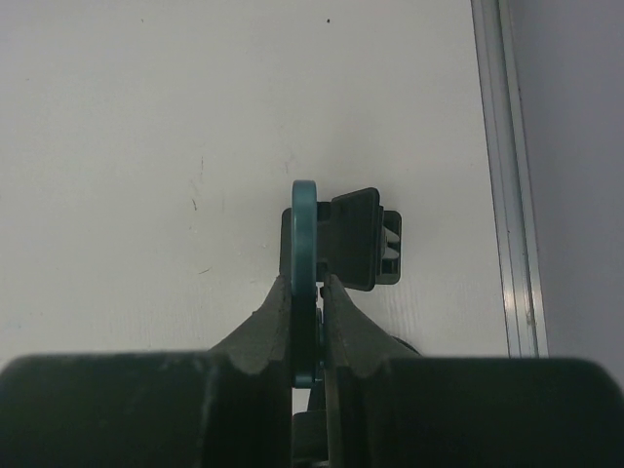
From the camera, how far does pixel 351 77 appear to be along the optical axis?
1.232ft

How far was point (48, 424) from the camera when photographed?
0.102 feet

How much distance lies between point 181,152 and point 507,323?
1.180 feet

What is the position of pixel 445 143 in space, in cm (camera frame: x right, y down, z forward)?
(12.6, -9.1, 36.1)

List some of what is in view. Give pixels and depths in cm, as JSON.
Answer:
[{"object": "metal rail", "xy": [502, 175], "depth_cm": 36.8}, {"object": "phone", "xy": [305, 234], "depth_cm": 12.2}]

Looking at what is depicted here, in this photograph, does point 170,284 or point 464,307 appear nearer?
point 464,307

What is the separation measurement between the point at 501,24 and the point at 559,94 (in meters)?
0.119

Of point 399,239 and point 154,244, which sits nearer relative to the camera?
point 399,239

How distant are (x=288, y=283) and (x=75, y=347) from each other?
352 mm

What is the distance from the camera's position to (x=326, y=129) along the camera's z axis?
0.374m

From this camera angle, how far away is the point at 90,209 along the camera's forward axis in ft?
1.285

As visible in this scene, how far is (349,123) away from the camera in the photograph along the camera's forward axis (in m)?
0.372

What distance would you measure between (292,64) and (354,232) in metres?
0.217

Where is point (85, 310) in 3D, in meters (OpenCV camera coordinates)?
(-0.232, 0.072, 0.383)

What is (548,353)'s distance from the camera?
0.361 meters

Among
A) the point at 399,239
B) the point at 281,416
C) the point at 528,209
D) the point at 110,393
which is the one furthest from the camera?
the point at 528,209

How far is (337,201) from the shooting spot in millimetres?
285

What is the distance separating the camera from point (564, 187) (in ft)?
1.062
